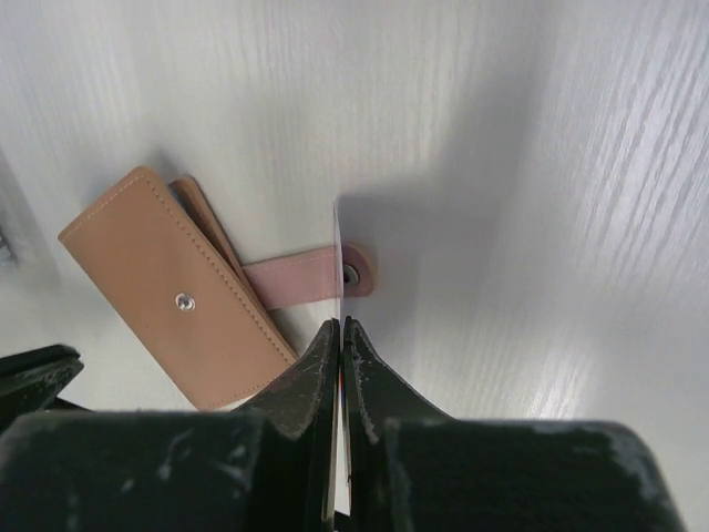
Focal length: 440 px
> closest to cam between the spot at (411, 395) and the credit card at pixel (336, 261)?
A: the credit card at pixel (336, 261)
B: the spot at (411, 395)
B
> Please report the distance between the lens and the spot at (227, 220).
A: 29.3 cm
B: 17.5 cm
C: 49.0 cm
B
> In this picture, how far from the camera is the spot at (300, 21)?
A: 12.7 cm
B: 26.3 cm
C: 8.8 cm
D: 18.3 cm
A
> please estimate depth for the spot at (145, 213)
A: 51.2 cm
B: 16.7 cm
C: 29.2 cm
D: 89.7 cm
B
> From the camera, how far is the spot at (644, 268)?
A: 6.0 cm
B: 12.5 cm
B
> Can you tell if the spot at (437, 61) is more than 6.2 cm away from the camera?
A: No
B: Yes
B
> How much distance separates the camera from the spot at (681, 146)?
A: 10.8 cm
B: 7.5 cm
C: 15.4 cm
D: 5.3 cm
A
> Next, the distance between the spot at (300, 21) and the credit card at pixel (336, 261).
A: 4.2 cm
B: 15.2 cm
C: 7.9 cm
D: 2.2 cm
C
